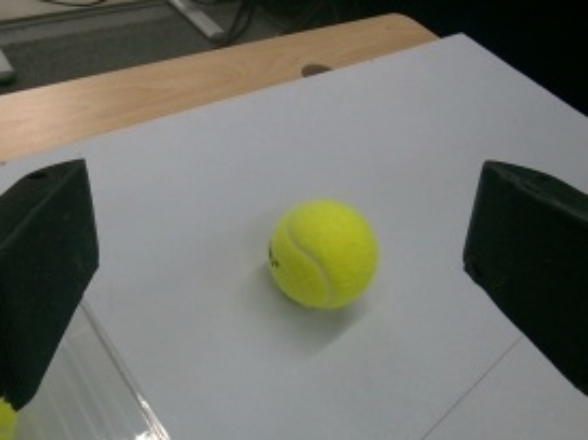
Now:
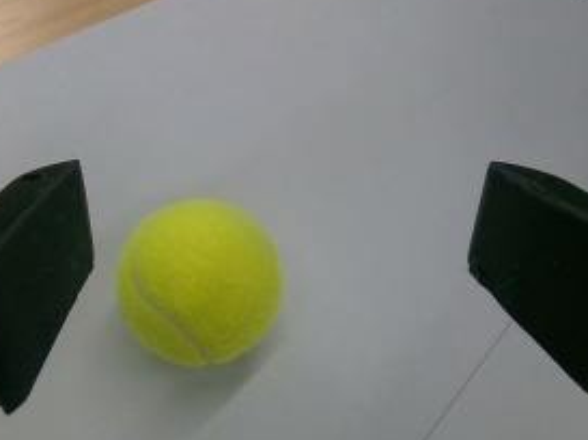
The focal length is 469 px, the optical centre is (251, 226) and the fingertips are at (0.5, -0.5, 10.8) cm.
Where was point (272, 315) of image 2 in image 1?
[372, 277]
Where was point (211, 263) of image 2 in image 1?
[343, 229]
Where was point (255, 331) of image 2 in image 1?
[364, 281]
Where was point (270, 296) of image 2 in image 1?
[374, 261]
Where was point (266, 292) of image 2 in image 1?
[372, 256]
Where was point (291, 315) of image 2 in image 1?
[374, 297]
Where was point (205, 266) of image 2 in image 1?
[340, 230]
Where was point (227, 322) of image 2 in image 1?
[350, 268]
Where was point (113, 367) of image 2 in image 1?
[254, 308]
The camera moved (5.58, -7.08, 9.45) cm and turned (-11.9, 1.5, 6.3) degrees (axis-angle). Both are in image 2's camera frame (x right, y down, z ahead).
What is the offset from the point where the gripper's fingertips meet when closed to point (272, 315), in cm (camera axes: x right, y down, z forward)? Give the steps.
In image 1: (372, 277)
Lens distortion: small
Without the rotation = (372, 277) rotated by (11.9, -1.5, -6.3) degrees = (359, 167)
Parallax in y = 167 - 315 = -148 px
Pixels from centre = 167 - 226 = -59 px
Depth = (focal length · move down - pixels from centre · move ahead) / parallax = (469 · (-7.08) - (-59) · 9.45) / (-148) = (-3320.52 - (-557.55)) / (-148) = -2762.97 / (-148) = 18.7 cm
Right of the camera = (x - centre x) · depth / focal length = (272 - 251) · 18.7 / 469 = 0.8 cm
Down from the camera = (y - centre y) · depth / focal length = (315 - 226) · 18.7 / 469 = 3.5 cm
Offset = (right, down, depth) - fingertips = (0.8, 3.5, 18.7) - (0.5, -0.5, 10.8) = (0.3, 4.0, 7.9) cm
Between the fingers? no
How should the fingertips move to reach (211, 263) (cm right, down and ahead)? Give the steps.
In image 1: (343, 229)
Lens distortion: small
Without the rotation = (343, 229) rotated by (11.9, -1.5, -6.3) degrees = (327, 121)
Parallax in y = 121 - 263 = -142 px
Pixels from centre = 121 - 226 = -105 px
Depth = (focal length · move down - pixels from centre · move ahead) / parallax = (469 · (-7.08) - (-105) · 9.45) / (-142) = (-3320.52 - (-992.25)) / (-142) = -2328.27 / (-142) = 16.4 cm
Right of the camera = (x - centre x) · depth / focal length = (211 - 251) · 16.4 / 469 = -1.4 cm
Down from the camera = (y - centre y) · depth / focal length = (263 - 226) · 16.4 / 469 = 1.3 cm
Offset = (right, down, depth) - fingertips = (-1.4, 1.3, 16.4) - (0.5, -0.5, 10.8) = (-1.9, 1.8, 5.6) cm
Between the fingers? no
